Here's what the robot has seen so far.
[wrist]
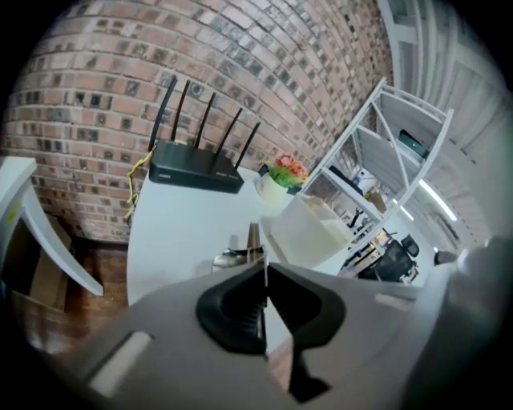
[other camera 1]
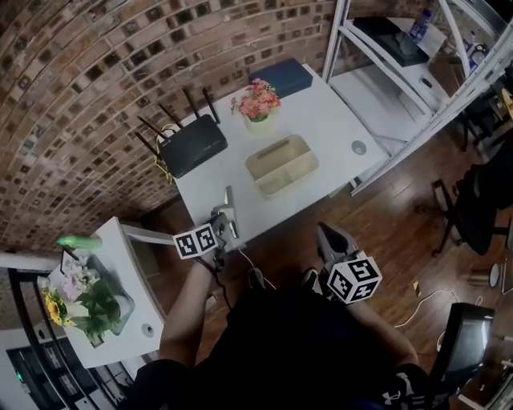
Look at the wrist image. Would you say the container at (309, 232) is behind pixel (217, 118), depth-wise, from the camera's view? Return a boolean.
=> False
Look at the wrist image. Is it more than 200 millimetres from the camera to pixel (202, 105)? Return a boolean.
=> True
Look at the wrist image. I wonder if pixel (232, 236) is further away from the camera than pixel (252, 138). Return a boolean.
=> False
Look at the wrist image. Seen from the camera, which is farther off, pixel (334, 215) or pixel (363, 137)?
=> Pixel (363, 137).
